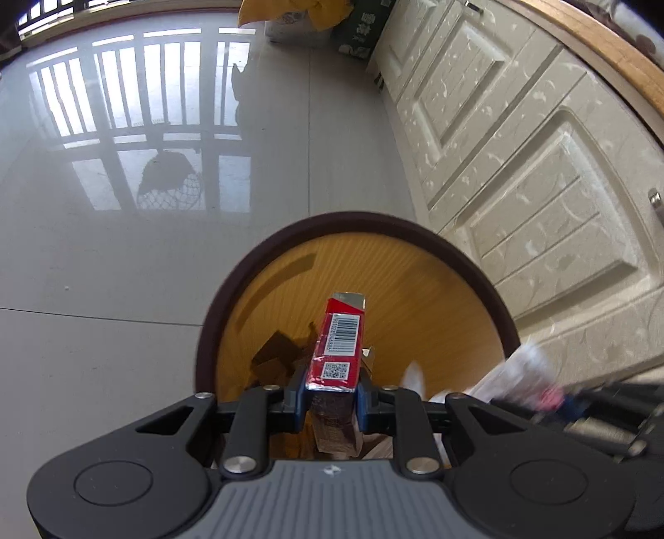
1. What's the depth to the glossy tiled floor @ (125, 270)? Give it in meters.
That's 0.417 m.
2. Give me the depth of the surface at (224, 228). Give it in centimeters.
49.2 cm from the camera.
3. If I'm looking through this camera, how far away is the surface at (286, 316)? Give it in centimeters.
34.0 cm.
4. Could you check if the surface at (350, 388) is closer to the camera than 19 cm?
Yes
